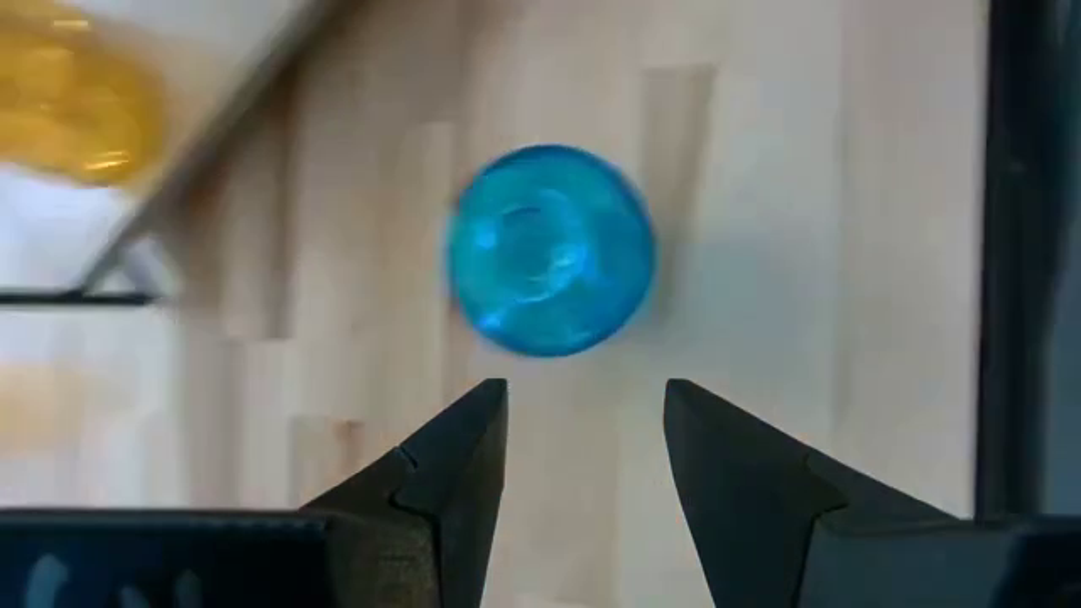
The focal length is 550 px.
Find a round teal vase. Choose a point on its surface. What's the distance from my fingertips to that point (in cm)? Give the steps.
Where the fingertips would meet: pixel (594, 404), depth ≈ 11.0 cm
Round teal vase: pixel (549, 250), depth ≈ 16.1 cm
Forward = object depth − fingertip depth = 16.1 − 11.0 = 5.1 cm
Right of the fingertips ≈ -0.8 cm
Down from the fingertips ≈ -3.6 cm
Straight-line distance = √(forward² + right² + down²) = √(5.1² + (-0.8)² + (-3.6)²) = 6.3 cm
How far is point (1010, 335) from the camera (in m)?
0.21
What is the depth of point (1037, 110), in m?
0.21
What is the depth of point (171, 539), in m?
0.03
